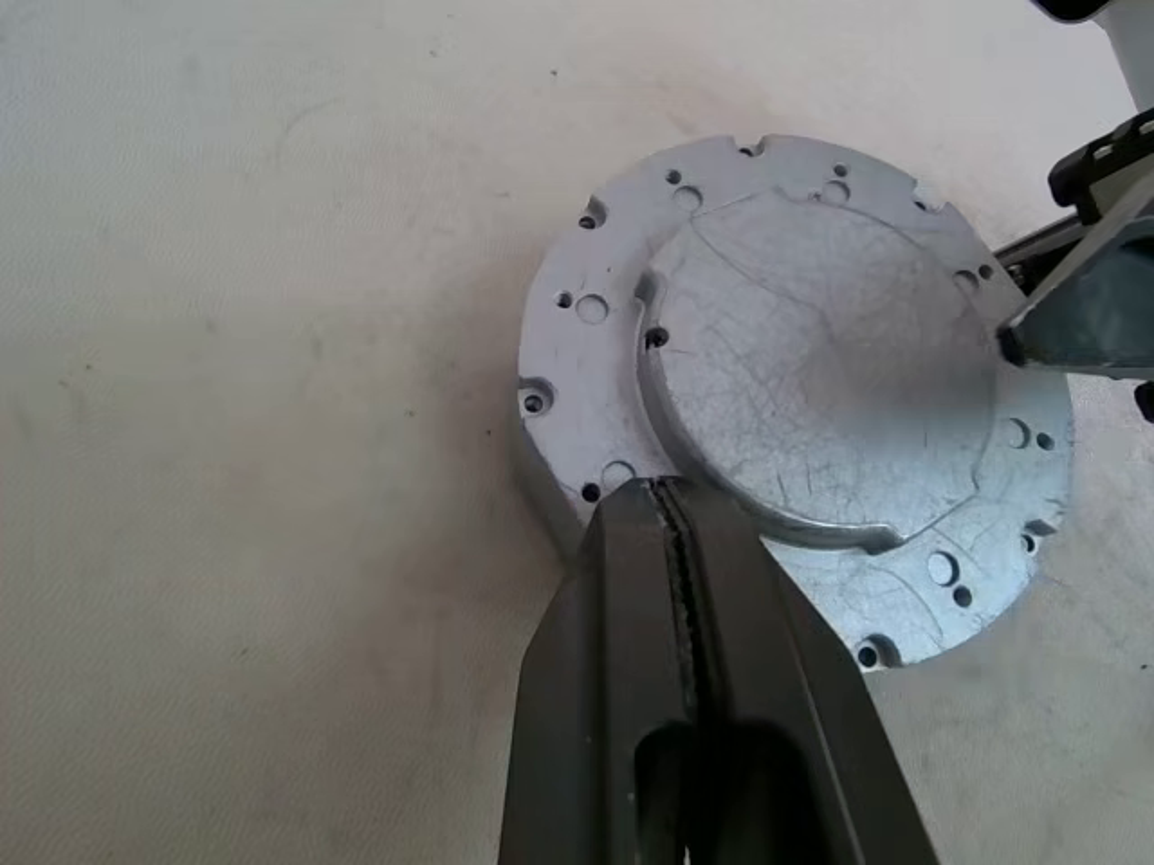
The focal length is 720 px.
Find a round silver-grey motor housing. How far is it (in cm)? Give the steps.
Position in the image: (760, 323)
Edge pixels: (535, 283), (1068, 489)
Span in pixels = √((1068 - 535)² + (489 - 283)²) = 571 px
True span ≈ 9.7 cm
Distance = focal length × true span / span in pixels = 720 × 9.7 / 571 = 12.2 cm
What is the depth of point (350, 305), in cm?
13.8
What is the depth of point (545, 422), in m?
0.106
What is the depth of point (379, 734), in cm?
10.6
